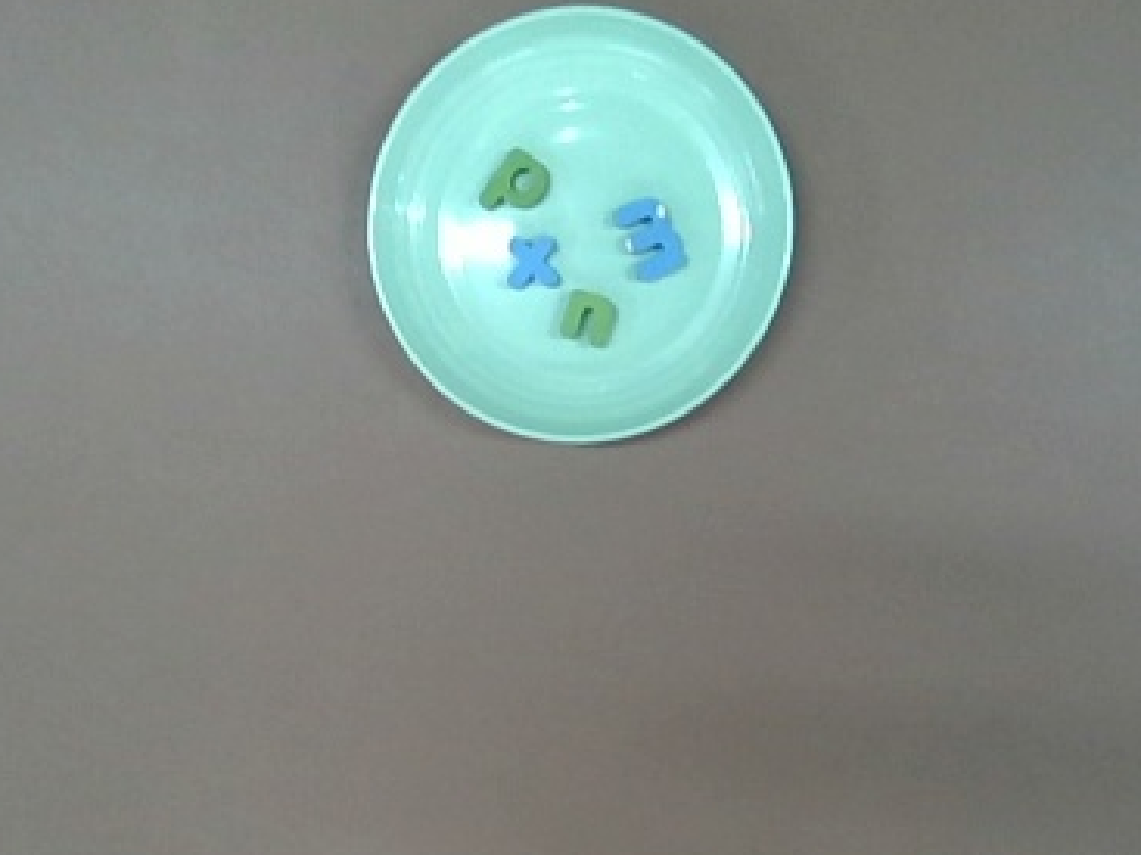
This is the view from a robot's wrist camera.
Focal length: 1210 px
Tell me how wide the green plate is. roughly 199 millimeters
